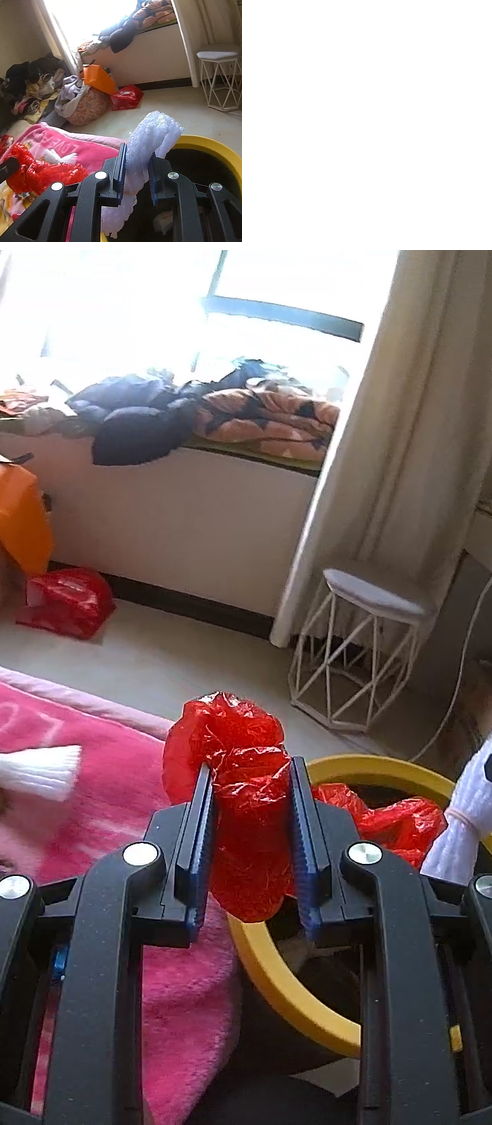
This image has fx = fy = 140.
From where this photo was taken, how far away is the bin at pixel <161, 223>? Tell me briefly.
Somewhere near 0.284 m.

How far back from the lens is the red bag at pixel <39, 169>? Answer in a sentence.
The depth is 0.149 m.

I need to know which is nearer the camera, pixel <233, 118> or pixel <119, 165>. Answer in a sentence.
Pixel <119, 165> is nearer the lens.

